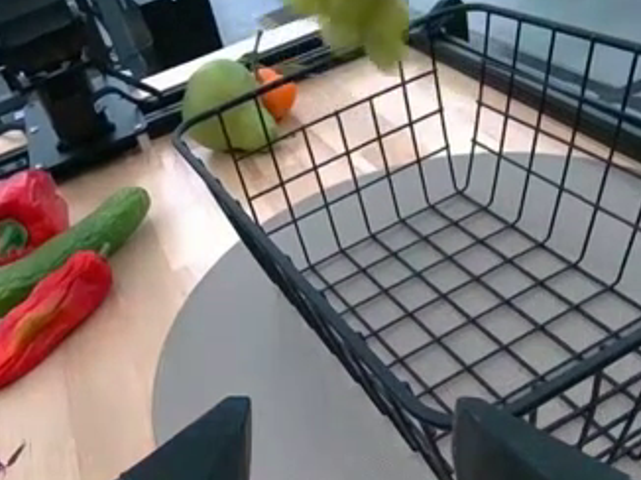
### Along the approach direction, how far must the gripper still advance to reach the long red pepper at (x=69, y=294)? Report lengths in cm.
32.8

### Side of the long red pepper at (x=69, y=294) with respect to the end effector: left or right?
left

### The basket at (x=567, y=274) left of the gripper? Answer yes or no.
no

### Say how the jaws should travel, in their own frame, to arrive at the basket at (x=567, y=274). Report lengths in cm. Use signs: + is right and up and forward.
[14.6, -4.9, 26.8]

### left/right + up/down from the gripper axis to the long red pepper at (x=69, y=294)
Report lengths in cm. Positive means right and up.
[-17.7, -8.1]

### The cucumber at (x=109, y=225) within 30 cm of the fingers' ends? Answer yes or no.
no

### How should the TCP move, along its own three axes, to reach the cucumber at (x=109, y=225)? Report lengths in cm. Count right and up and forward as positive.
[-16.6, -4.7, 40.0]

